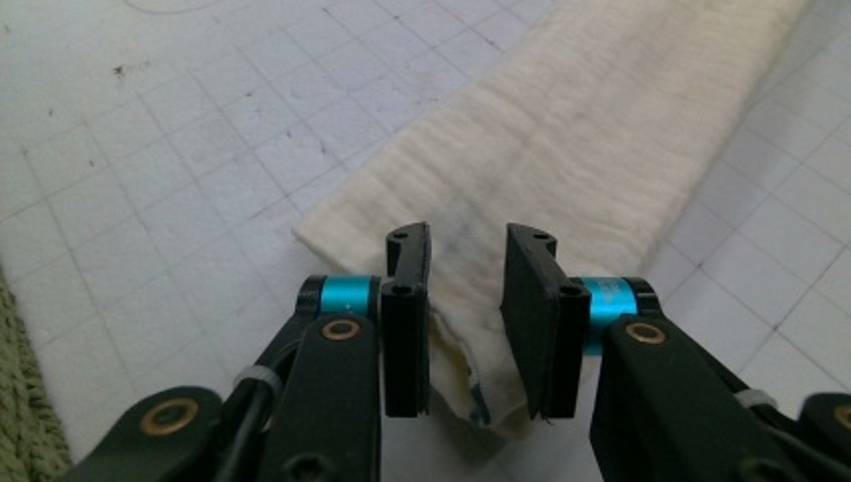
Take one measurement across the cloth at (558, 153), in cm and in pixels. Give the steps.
Physical size ≈ 7.7 cm
Edges: (466, 86), (664, 231)
Size in pixels = √((664 - 466)² + (231 - 86)²) = 245 px
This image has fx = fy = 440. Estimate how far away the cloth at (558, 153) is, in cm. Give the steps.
Depth = focal length · physical size / size in pixels = 440 · 7.7 / 245 = 13.8 cm
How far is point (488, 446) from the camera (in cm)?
10.3
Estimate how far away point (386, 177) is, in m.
0.119
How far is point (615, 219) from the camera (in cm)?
11.6
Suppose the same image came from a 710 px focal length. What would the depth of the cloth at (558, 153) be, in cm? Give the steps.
Depth = focal length · physical size / size in pixels = 710 · 7.7 / 245 = 22.3 cm
